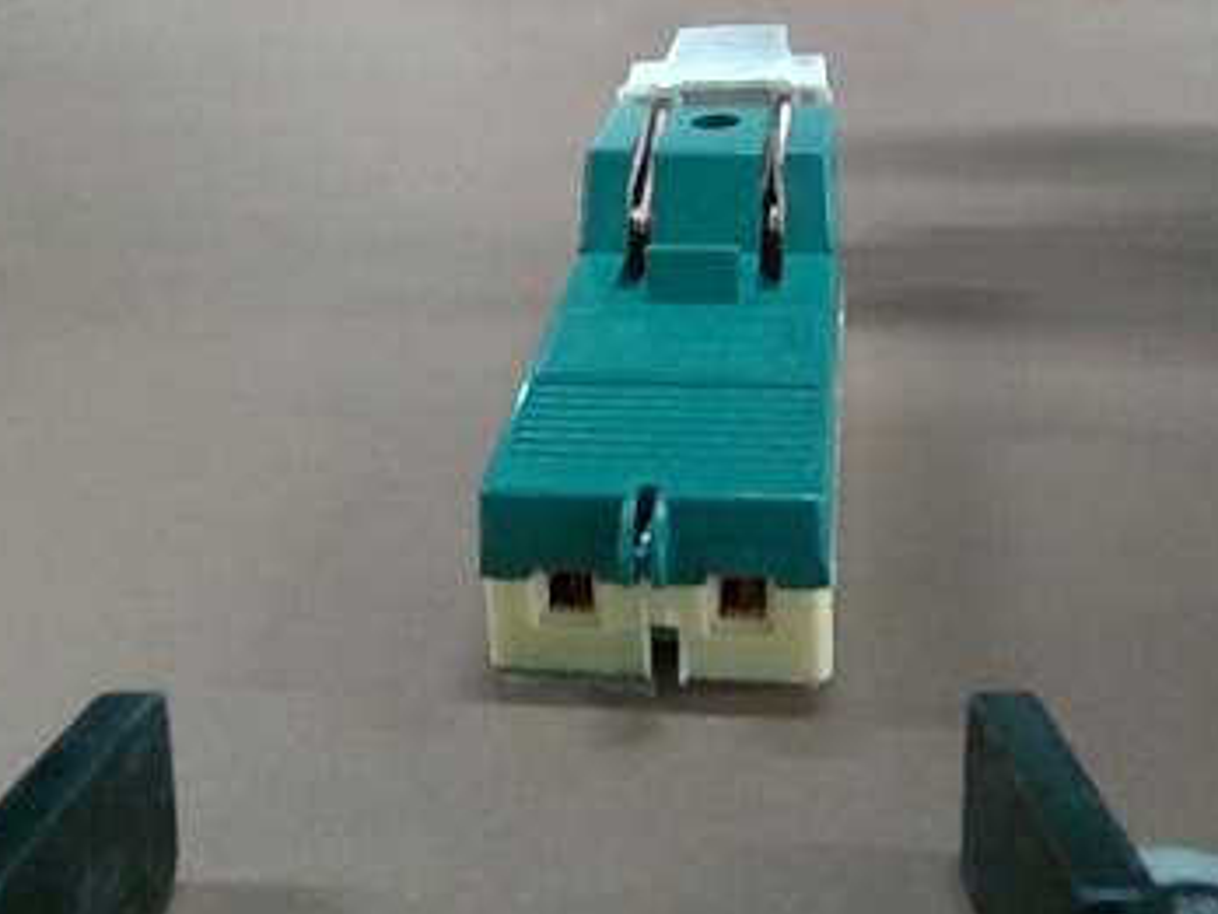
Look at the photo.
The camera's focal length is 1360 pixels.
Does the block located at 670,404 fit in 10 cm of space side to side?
yes
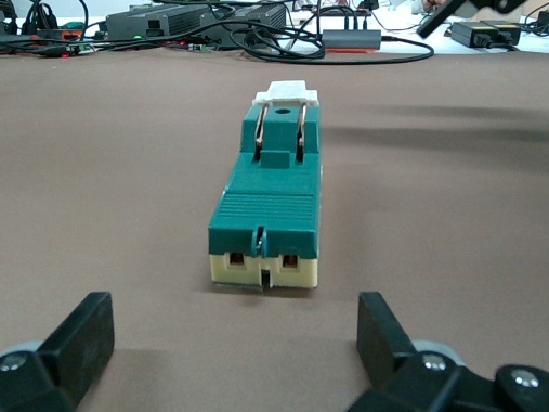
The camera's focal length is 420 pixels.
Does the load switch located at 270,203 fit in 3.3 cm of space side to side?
no
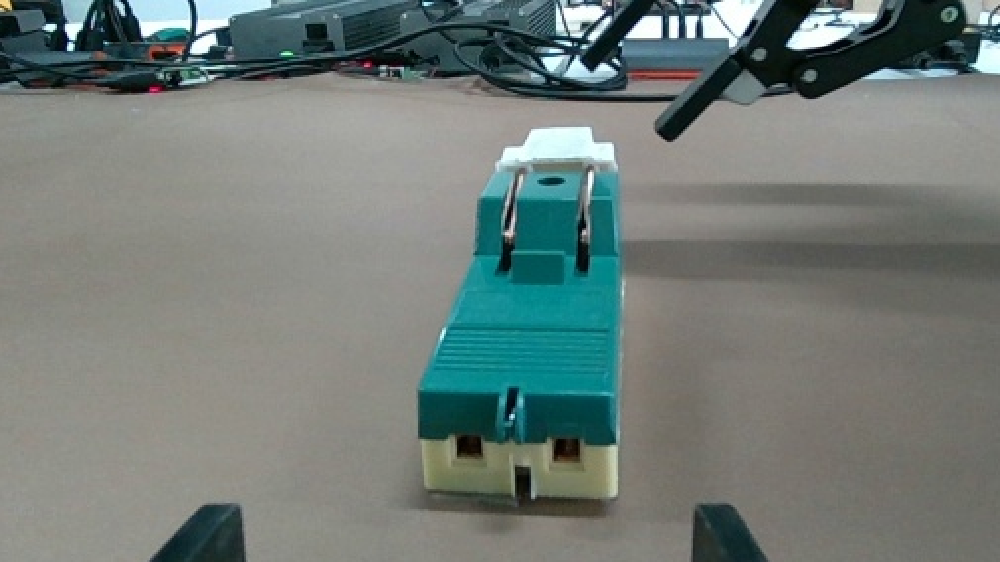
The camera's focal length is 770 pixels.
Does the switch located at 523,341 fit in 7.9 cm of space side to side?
yes
